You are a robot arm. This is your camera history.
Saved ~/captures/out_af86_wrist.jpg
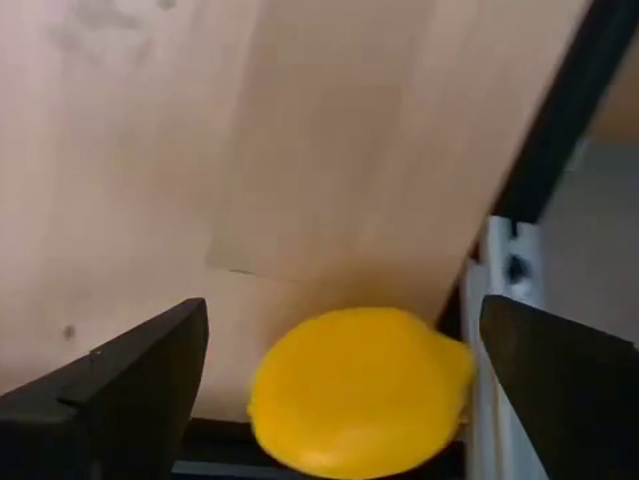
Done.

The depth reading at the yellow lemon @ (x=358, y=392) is 12.9 cm.
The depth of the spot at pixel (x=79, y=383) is 6.1 cm.
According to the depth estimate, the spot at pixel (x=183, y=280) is 14.4 cm from the camera.
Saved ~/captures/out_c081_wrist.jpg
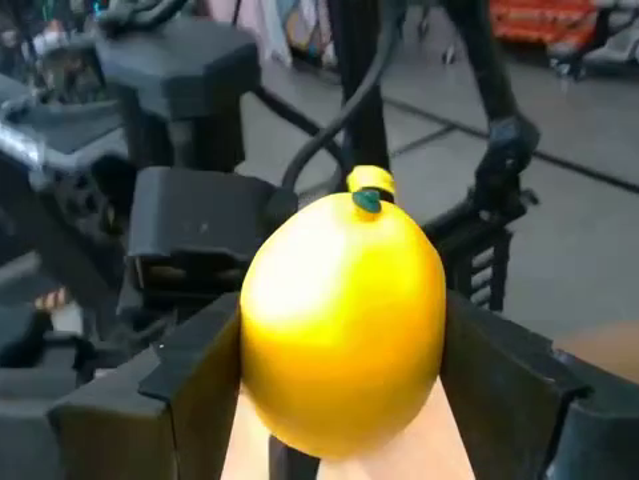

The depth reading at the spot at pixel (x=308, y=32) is 436.9 cm.
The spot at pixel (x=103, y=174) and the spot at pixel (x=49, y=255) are 24.3 cm apart.
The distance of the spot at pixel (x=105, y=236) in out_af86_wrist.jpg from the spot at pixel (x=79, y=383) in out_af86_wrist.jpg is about 8.2 cm.
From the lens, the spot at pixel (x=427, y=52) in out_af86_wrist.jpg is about 12.5 cm away.
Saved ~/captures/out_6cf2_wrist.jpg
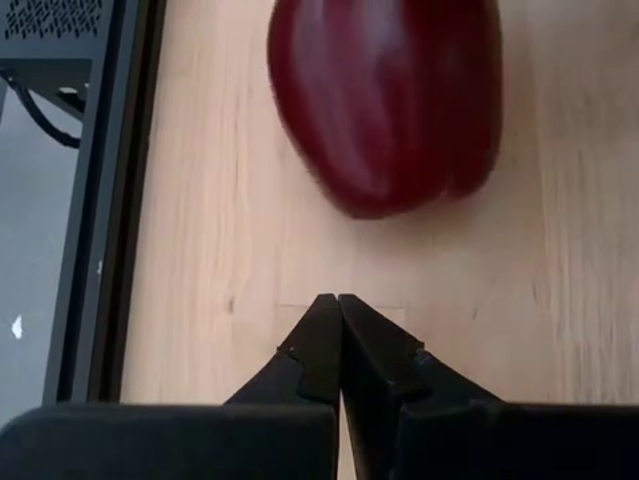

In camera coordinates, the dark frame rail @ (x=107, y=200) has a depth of 16.6 cm.
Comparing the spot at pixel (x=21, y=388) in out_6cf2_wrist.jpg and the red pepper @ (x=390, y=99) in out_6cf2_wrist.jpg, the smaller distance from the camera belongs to the red pepper @ (x=390, y=99) in out_6cf2_wrist.jpg.
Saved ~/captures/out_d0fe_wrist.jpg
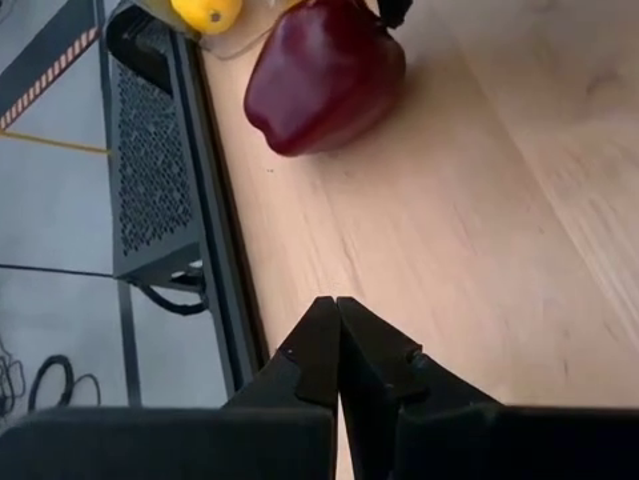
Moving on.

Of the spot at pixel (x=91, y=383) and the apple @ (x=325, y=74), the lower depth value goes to the apple @ (x=325, y=74).
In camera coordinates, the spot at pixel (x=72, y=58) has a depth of 223.9 cm.
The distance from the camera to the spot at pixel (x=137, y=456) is 3.4 cm.
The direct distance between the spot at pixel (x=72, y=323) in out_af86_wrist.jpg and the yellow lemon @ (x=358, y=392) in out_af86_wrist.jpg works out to 10.0 cm.
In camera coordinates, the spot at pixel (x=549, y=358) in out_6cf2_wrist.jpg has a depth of 14.4 cm.
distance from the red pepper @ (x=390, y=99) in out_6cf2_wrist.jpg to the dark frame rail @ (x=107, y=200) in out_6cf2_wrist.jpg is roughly 11.7 cm
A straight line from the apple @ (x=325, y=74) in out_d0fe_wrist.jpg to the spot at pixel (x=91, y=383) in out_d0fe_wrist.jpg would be 175.0 cm long.
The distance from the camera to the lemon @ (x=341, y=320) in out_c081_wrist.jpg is 8.4 cm.
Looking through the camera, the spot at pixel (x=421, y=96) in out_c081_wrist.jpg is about 371.6 cm away.
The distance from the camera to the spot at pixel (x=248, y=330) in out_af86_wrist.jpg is 15.7 cm.
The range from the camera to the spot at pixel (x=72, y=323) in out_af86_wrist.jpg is 14.4 cm.
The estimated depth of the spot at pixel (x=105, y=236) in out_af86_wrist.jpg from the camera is 13.3 cm.
